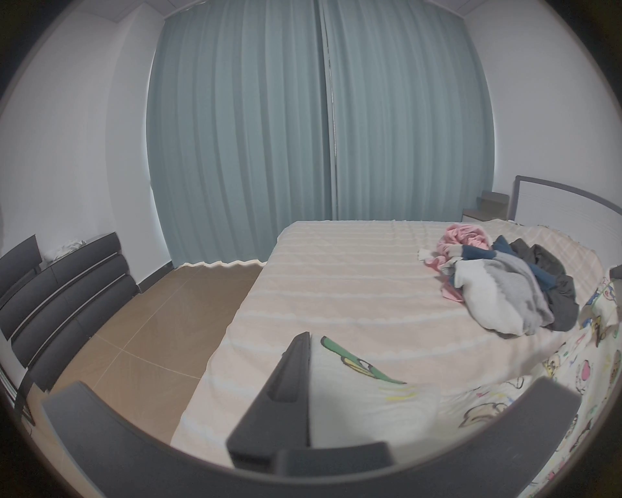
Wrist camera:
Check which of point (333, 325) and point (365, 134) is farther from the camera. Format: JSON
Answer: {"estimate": "point (365, 134)"}
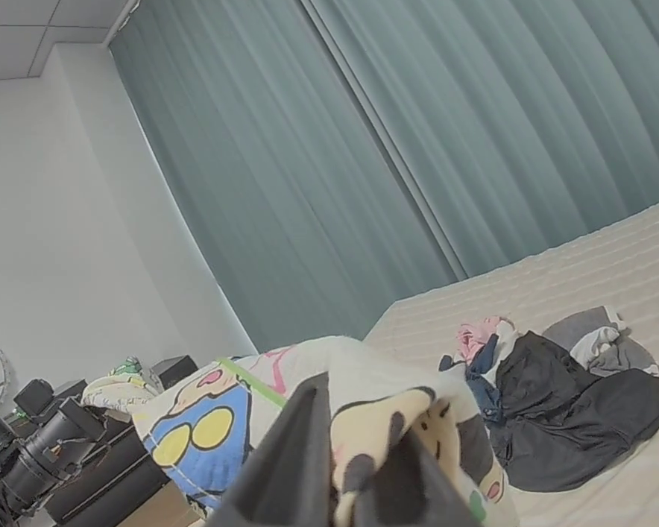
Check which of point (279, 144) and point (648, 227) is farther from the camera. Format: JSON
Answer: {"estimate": "point (279, 144)"}
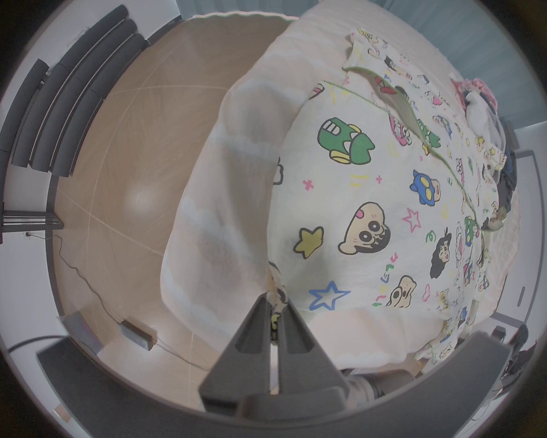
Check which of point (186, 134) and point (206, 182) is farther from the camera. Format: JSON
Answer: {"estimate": "point (186, 134)"}
